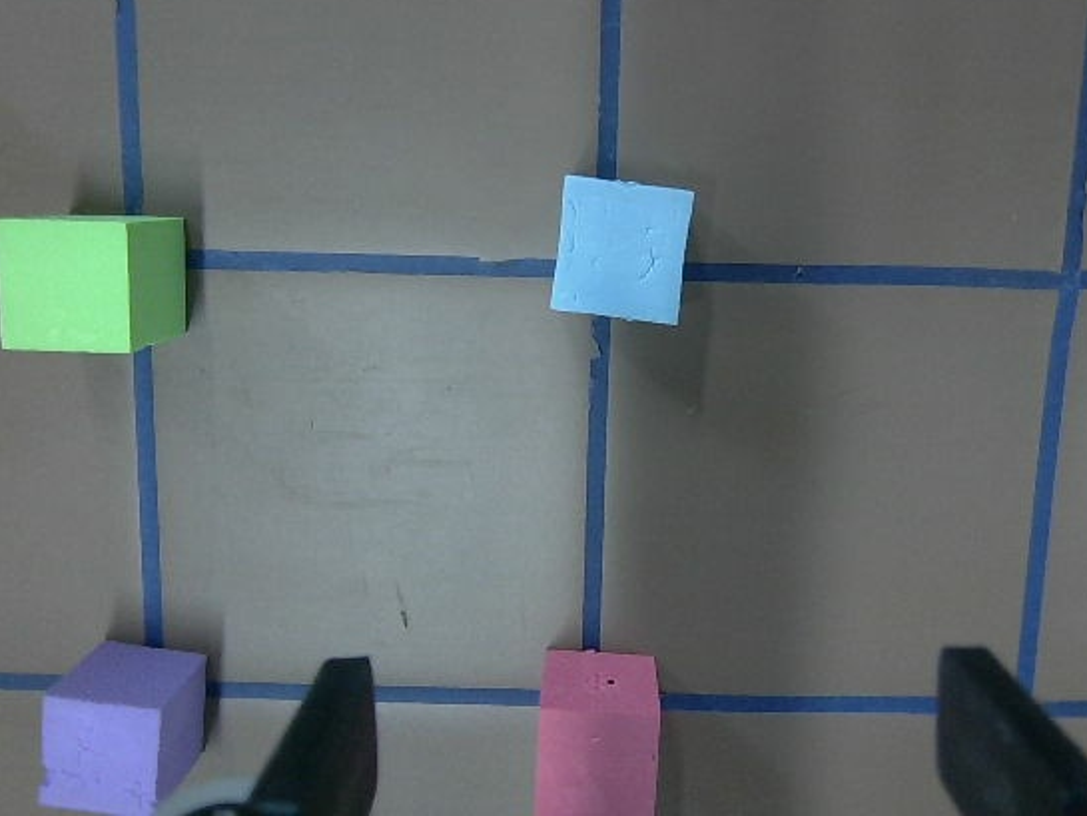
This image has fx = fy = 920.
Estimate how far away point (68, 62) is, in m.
0.46
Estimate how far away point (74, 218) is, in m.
0.43
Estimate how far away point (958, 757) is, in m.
0.14
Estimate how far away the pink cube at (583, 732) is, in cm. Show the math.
Actual size ~ 5.8 cm
Edge pixels: (540, 730), (659, 737)
Apparent size = sqrt((659 - 540)**2 + (737 - 730)**2) = 119 px
Depth = focal length * actual size / apparent size = 920 * 5.8 / 119 = 44.8 cm
